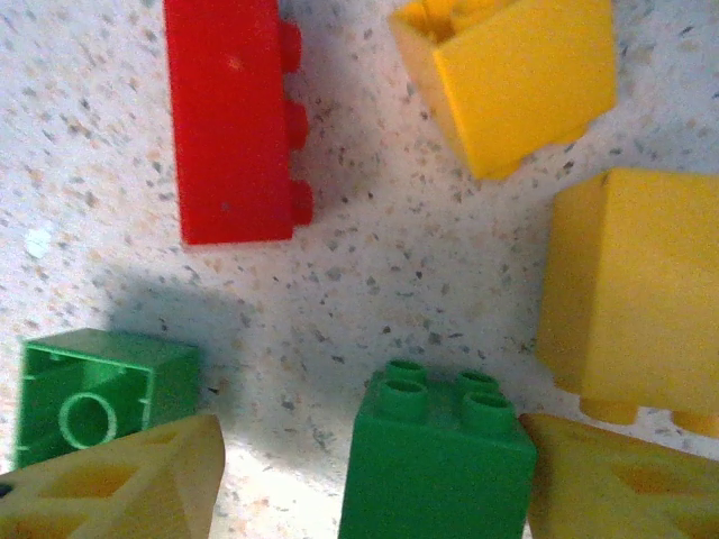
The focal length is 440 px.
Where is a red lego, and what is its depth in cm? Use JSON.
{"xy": [230, 47], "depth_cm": 7.8}
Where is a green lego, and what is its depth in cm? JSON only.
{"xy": [443, 455], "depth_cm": 7.5}
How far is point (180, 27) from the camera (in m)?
0.076
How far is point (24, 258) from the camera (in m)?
0.120
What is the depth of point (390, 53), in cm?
10.4
